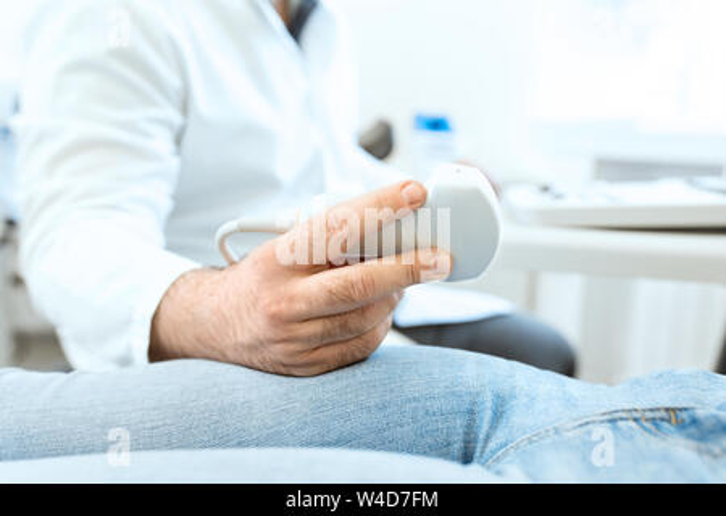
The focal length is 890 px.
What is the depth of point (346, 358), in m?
0.574
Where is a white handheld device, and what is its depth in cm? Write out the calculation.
Position in the image: (442, 220)
Endpoints: (216, 236), (500, 220)
Apparent size = √((500 − 216)² + (236 − 220)²) = 284 px
Real size ≈ 17.0 cm
Depth = focal length × real size ÷ apparent size = 890 × 17.0 ÷ 284 = 53.3 cm
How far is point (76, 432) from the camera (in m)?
0.526
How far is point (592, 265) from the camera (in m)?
0.762
